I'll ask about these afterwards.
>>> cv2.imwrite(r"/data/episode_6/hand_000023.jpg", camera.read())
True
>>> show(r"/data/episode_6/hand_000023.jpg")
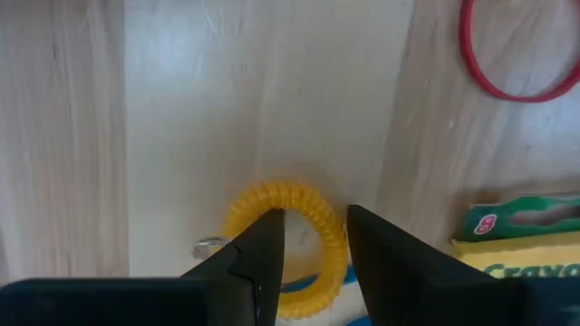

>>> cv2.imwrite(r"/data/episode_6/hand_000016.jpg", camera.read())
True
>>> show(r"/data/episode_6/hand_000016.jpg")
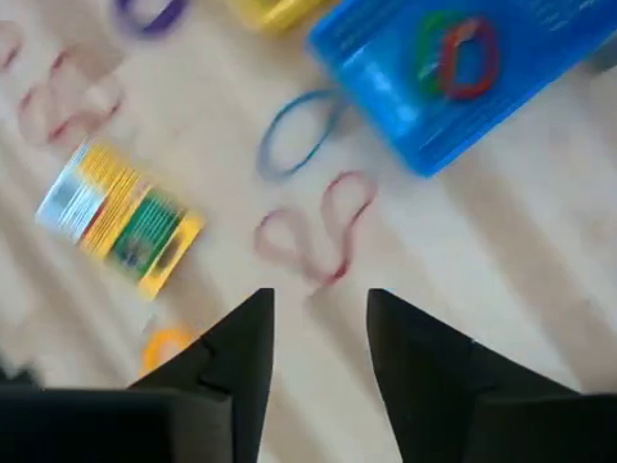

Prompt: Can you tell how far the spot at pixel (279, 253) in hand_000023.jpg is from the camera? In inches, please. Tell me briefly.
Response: 3.4 inches, roughly.

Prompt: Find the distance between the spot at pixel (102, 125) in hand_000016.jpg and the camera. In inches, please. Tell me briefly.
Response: Roughly 12.3 inches from the viewpoint.

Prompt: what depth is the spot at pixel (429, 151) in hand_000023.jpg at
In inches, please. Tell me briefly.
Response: Close to 4.2 inches.

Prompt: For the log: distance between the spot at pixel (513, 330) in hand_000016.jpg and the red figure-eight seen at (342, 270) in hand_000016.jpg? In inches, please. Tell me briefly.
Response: Best guess: 5.1 inches.

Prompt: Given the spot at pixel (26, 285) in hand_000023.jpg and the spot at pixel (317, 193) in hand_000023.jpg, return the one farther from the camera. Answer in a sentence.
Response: The farther one is the spot at pixel (317, 193) in hand_000023.jpg.

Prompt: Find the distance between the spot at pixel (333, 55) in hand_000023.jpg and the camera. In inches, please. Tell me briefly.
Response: Approximately 3.7 inches.

